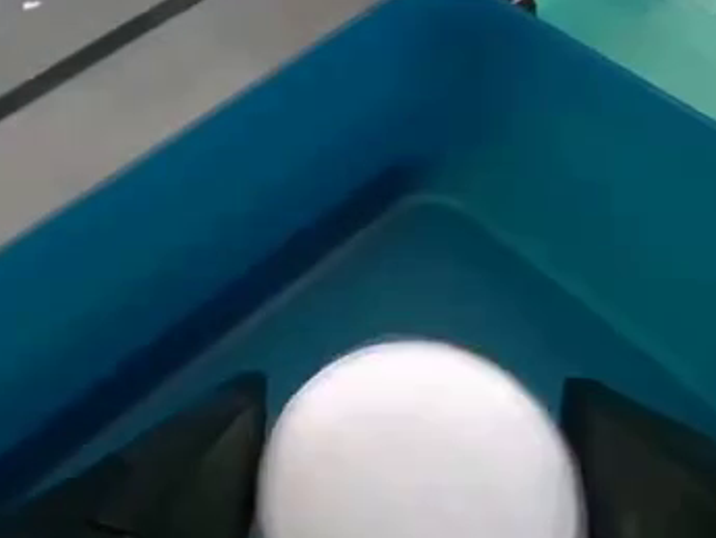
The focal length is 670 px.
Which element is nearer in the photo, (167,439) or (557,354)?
(167,439)

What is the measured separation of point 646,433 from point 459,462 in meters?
0.025

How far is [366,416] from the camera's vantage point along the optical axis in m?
0.098

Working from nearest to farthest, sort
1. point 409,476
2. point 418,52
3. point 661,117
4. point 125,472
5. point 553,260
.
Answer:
1. point 125,472
2. point 409,476
3. point 661,117
4. point 418,52
5. point 553,260

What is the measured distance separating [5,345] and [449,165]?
0.130 m

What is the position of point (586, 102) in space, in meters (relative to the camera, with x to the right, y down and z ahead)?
(0.055, -0.040, 0.162)

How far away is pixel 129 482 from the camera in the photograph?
6.8 centimetres

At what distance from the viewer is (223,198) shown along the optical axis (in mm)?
162

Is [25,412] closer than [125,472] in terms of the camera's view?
No

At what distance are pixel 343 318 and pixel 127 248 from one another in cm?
6.5

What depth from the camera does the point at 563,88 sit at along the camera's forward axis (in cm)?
16.5

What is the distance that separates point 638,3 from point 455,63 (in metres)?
0.049

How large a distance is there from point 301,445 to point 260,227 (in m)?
0.089

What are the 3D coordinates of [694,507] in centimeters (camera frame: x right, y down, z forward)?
(3.5, 2.5, 6.9)

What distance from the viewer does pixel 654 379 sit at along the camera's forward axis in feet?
0.586

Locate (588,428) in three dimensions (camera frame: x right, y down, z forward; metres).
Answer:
(0.032, 0.022, 0.092)

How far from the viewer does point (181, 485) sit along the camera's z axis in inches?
2.71

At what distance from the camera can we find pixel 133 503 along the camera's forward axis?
0.209 ft

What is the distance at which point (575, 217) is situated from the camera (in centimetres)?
18.4

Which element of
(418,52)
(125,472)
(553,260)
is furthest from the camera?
(553,260)

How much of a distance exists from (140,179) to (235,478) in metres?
0.077

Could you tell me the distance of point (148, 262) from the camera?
0.156 m

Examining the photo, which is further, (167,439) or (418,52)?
(418,52)
